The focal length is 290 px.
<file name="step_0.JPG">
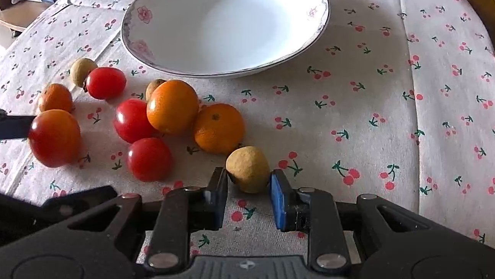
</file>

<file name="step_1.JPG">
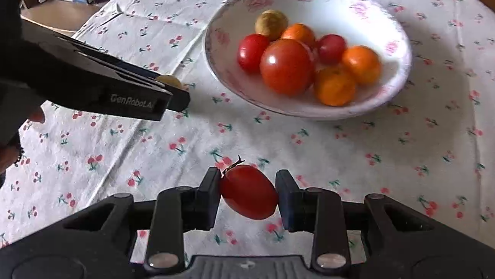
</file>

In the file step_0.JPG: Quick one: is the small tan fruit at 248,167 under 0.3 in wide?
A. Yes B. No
B

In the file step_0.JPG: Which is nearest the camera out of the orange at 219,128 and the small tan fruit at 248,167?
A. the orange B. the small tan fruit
B

